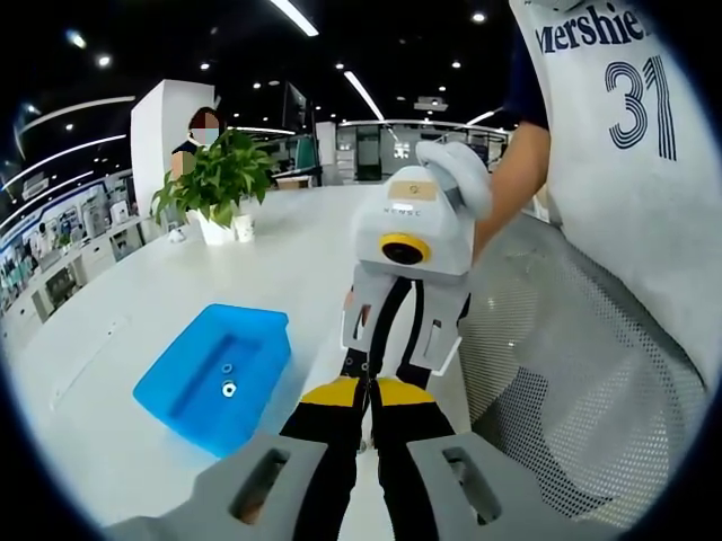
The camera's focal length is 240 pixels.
- What's the straight distance from pixel (325,322) over to pixel (299,143)? Answer in inches. Round it.
= 66
- Depth estimate for pixel (473,123), please. Answer in inches. Round it.
= 178
- Say which is more distant from the camera: pixel (184,189) or pixel (325,322).
= pixel (184,189)
- between pixel (379,173) and pixel (406,398) which is further from camera
= pixel (379,173)
- How far from the camera would you say pixel (329,406) is? Answer in inches. Round it.
= 3
- Estimate how far from the lens pixel (299,143) is. Answer in inches. Round it.
= 61
